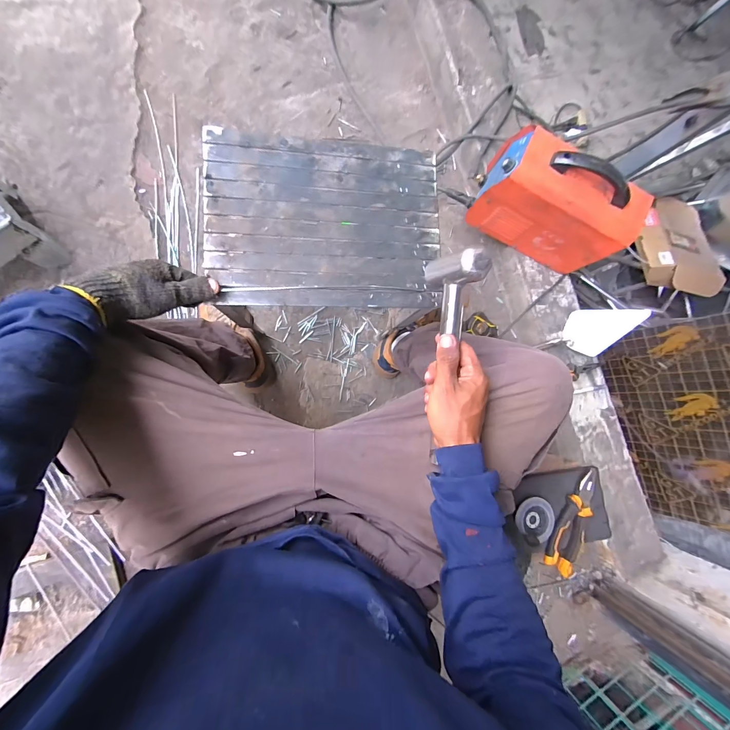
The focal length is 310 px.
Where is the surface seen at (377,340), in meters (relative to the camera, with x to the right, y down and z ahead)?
(0.033, -0.067, 0.863)

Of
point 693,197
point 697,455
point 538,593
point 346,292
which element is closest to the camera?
point 346,292

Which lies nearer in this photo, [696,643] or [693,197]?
[696,643]

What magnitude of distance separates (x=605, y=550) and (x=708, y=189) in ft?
4.24

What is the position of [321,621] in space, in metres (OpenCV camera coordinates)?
(-0.036, 0.214, 0.261)

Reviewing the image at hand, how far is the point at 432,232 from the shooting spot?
19.25 inches

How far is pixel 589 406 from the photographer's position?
2.810 ft

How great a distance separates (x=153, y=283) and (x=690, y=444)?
1.22 m

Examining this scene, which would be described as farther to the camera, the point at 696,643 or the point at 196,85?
the point at 196,85

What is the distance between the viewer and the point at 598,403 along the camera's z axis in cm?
86.3

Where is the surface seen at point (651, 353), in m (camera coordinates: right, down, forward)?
(0.768, -0.030, 0.836)

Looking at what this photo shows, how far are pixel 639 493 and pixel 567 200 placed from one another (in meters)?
0.81

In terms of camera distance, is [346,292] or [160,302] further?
[346,292]

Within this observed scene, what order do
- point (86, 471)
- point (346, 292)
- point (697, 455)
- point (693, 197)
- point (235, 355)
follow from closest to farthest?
point (86, 471) → point (346, 292) → point (235, 355) → point (697, 455) → point (693, 197)

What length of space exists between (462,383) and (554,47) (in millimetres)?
1857

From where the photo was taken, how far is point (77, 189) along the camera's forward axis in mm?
782

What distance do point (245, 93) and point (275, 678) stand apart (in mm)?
1180

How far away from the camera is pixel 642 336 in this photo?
0.83m

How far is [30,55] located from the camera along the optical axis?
77.6 centimetres

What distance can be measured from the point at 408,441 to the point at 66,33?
1.30 m

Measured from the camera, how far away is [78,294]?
1.005 ft

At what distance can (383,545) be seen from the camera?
1.273 feet

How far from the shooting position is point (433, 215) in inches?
19.40
